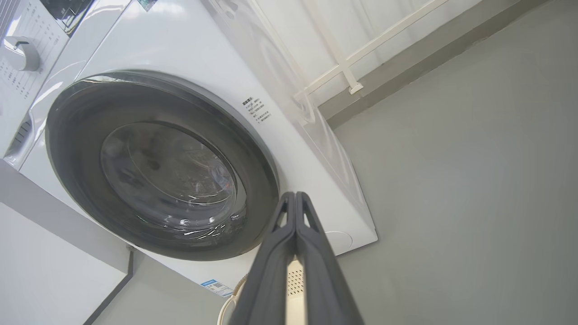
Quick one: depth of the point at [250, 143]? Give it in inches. 14.4 inches.
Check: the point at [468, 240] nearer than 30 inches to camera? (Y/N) Y.
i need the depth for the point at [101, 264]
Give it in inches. 56.0 inches.
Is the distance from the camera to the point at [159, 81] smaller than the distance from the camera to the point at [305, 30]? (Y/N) Y.
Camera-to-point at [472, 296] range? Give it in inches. 14.7 inches.
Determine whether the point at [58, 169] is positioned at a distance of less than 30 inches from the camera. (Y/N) Y.
